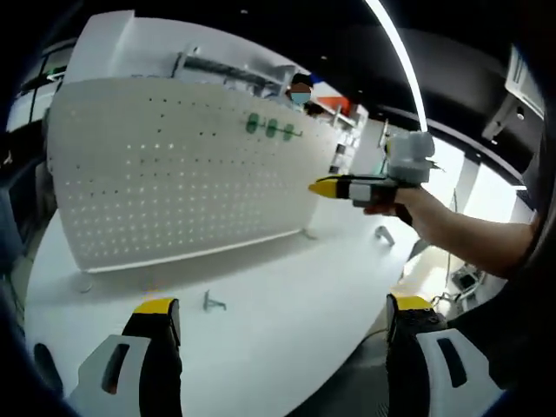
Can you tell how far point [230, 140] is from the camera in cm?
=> About 32.9 cm
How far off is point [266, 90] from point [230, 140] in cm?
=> About 299.0 cm
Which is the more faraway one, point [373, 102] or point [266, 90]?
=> Point [373, 102]
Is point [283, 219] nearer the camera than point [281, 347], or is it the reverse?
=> Point [281, 347]
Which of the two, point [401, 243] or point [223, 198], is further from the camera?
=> Point [401, 243]
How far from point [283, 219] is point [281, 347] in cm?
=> About 37.2 cm
